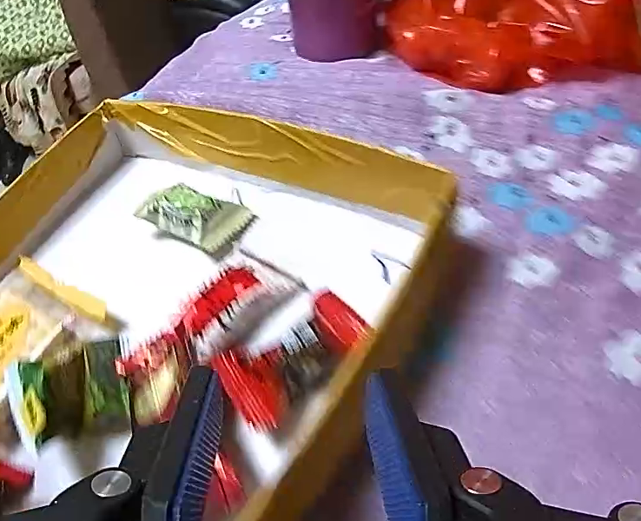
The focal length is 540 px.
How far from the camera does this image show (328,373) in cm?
19.6

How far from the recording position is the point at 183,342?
202 mm

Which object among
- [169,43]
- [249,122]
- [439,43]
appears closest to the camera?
[249,122]

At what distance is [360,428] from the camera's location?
17.8 centimetres

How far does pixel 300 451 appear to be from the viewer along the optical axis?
0.145m

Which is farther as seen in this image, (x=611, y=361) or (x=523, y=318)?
(x=523, y=318)

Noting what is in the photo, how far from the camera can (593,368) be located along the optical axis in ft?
0.595

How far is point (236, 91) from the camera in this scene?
34.7 cm

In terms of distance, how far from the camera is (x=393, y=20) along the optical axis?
0.328 meters

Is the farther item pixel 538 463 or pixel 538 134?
pixel 538 134

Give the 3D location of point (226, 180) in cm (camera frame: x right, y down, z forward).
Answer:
(-5.2, -4.4, 28.9)

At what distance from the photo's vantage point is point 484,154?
0.264m

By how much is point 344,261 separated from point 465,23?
17.5cm

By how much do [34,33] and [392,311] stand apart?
180.6cm

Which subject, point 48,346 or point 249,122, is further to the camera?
point 249,122

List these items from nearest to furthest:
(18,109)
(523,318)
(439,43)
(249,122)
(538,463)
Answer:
(538,463), (523,318), (249,122), (439,43), (18,109)

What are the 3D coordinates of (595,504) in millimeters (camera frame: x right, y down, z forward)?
(94, 82, 150)

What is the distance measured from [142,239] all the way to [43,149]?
5.680 feet

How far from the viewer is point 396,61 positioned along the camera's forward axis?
1.119 ft

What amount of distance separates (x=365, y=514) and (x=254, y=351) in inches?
3.16

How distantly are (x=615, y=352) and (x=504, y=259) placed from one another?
0.210ft

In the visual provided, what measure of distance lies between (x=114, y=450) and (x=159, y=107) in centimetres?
18.7

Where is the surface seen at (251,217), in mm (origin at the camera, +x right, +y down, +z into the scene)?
(-35, -21, 266)
